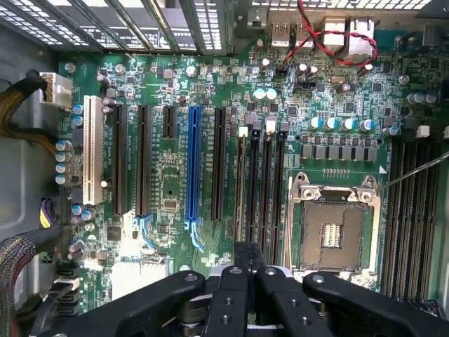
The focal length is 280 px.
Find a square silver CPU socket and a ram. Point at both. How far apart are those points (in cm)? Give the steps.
Square silver CPU socket: pixel (337, 232), depth ≈ 22.5 cm
Ram: pixel (240, 190), depth ≈ 22.4 cm
Gap across the image ≈ 8.6 cm
Depth gap = 22.5 − 22.4 = 0.1 cm
Straight-line distance = √(gap across the image² + depth gap²) = √(8.6² + 0.1²) = 8.6 cm
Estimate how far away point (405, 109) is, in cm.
21.8
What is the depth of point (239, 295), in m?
0.090
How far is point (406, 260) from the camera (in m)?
0.227
